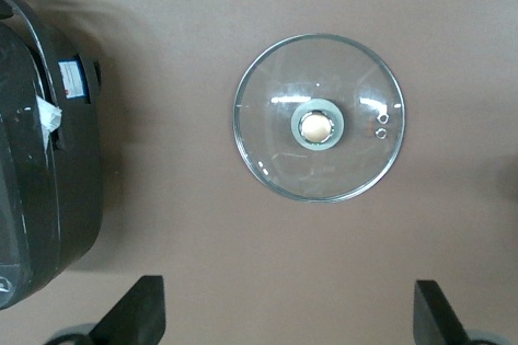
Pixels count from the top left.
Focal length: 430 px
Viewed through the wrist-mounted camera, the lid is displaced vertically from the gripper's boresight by 6.1 cm up.
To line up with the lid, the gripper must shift right.
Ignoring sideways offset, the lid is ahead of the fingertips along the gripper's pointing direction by 38.0 cm.
